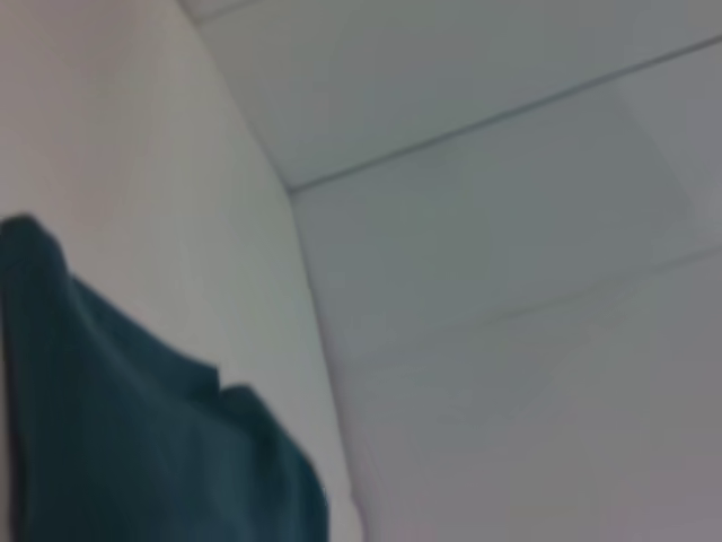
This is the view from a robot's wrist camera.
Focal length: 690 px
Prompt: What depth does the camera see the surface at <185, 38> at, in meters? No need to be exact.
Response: Approx. 0.87 meters

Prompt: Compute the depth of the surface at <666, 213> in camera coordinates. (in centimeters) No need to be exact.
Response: Approx. 102 centimeters

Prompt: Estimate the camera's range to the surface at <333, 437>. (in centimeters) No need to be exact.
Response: Approx. 93 centimeters

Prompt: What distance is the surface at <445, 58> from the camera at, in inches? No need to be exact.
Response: Approx. 42 inches

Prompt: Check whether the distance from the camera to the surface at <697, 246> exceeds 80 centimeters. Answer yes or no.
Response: Yes

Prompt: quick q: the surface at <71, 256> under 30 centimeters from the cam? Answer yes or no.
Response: No

